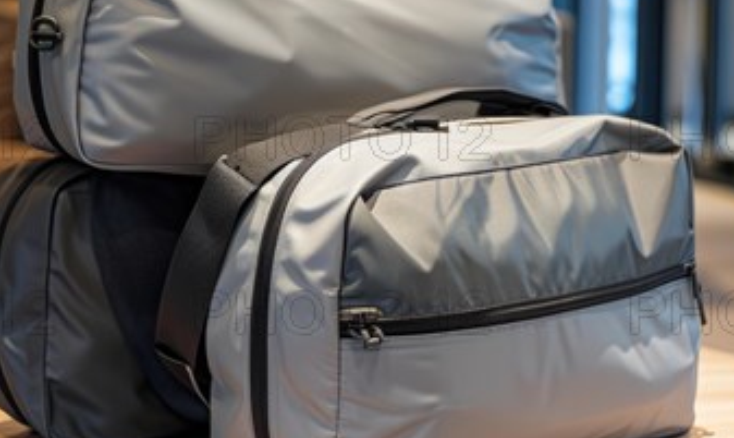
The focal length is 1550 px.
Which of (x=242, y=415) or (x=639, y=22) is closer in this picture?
(x=242, y=415)

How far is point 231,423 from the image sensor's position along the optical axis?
1.25 m

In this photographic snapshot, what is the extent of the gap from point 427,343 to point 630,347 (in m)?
0.23

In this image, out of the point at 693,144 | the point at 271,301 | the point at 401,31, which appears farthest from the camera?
the point at 693,144

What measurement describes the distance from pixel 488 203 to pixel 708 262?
131 inches

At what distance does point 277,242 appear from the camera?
120 cm

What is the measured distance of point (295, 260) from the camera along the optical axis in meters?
1.19

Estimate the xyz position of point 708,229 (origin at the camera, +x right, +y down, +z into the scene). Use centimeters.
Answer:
(116, 4, 521)

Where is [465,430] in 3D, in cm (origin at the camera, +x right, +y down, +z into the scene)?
(8, 17, 123)

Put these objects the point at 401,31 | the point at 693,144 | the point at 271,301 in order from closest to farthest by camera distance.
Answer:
the point at 271,301 → the point at 401,31 → the point at 693,144

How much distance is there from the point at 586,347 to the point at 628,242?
0.11m

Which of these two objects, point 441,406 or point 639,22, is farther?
point 639,22

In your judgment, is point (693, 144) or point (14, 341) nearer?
point (14, 341)

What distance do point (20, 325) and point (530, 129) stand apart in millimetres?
477

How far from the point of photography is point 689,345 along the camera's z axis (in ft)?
4.65

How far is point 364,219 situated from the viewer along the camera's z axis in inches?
46.4

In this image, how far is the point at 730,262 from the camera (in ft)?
14.7

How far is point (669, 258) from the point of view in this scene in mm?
1406

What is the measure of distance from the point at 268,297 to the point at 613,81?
629cm

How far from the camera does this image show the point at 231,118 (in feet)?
4.38

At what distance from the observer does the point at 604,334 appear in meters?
1.31

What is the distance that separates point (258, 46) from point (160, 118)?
109mm

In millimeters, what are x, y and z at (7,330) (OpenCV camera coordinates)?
(-315, 97, 1372)
